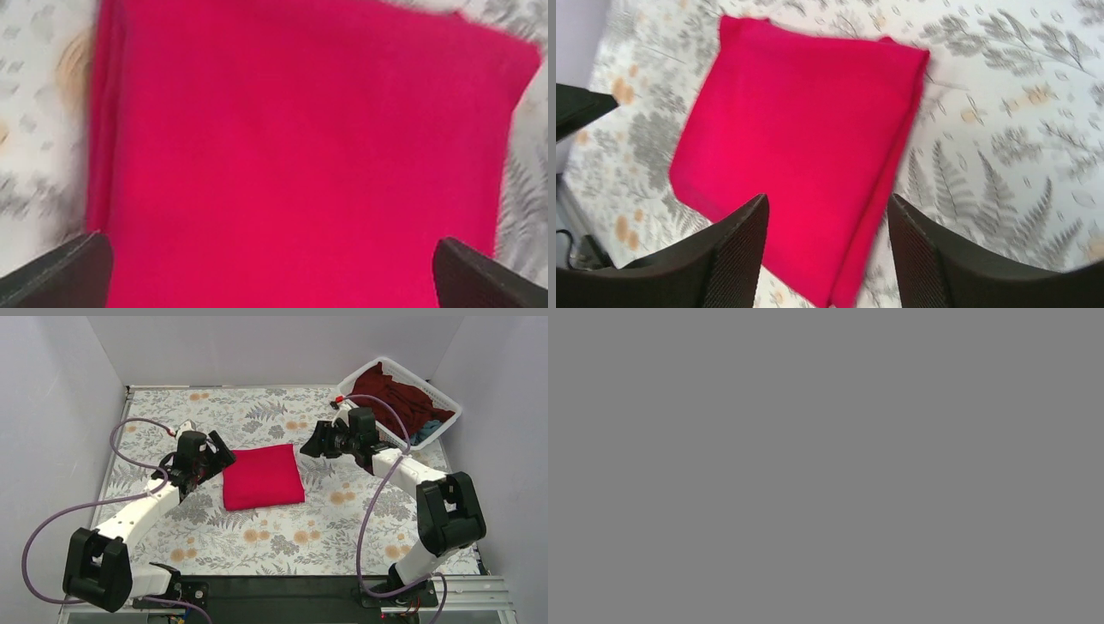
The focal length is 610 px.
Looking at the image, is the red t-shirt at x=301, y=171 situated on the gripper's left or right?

Right!

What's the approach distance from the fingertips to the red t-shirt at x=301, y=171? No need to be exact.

Close to 9 cm.

